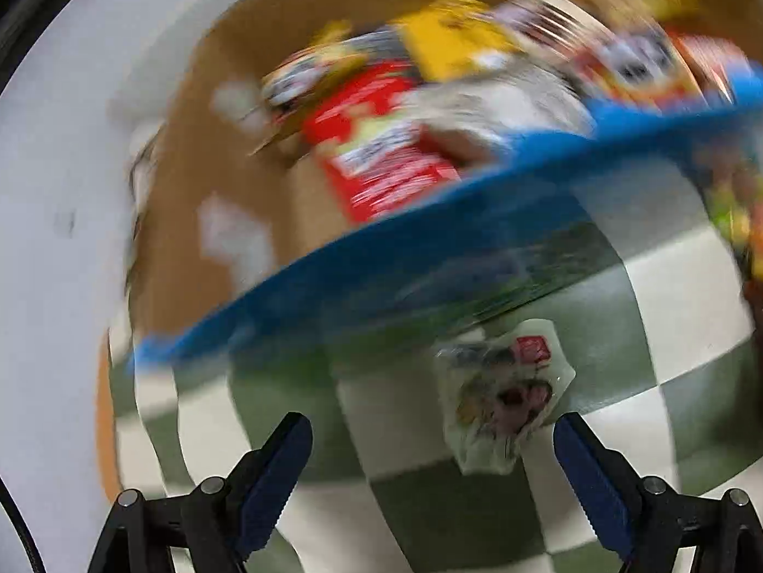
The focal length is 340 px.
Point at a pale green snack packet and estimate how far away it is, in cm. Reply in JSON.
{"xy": [500, 388], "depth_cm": 15.3}
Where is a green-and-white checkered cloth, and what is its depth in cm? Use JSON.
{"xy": [391, 556], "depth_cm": 16.0}
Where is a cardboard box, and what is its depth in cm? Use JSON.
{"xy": [181, 279], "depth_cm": 8.9}
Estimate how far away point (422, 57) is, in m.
0.148
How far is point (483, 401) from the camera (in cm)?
15.4
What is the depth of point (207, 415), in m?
0.192
